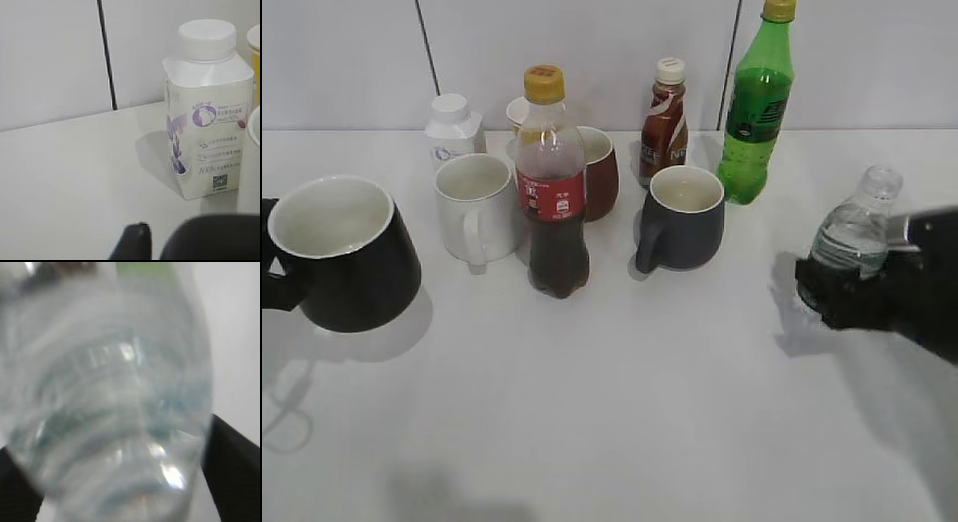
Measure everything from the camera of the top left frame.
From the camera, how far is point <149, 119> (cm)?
45.8
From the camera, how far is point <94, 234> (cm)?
33.1
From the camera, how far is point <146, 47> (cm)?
46.4
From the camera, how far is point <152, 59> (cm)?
47.1
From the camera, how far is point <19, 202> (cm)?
37.1
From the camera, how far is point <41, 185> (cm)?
38.7
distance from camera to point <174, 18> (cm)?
45.6
